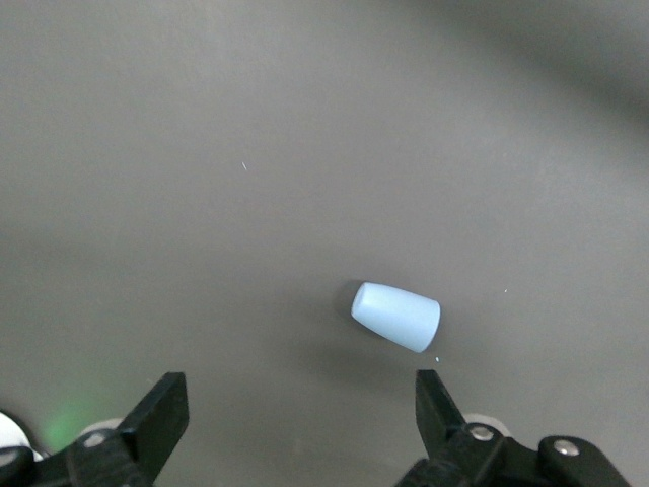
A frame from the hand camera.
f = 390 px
### Can you tell me the distance from the gripper's fingers to the cup at column 397, row 315? [centimeters] Tell me briefly.
The gap is 37.1 cm.

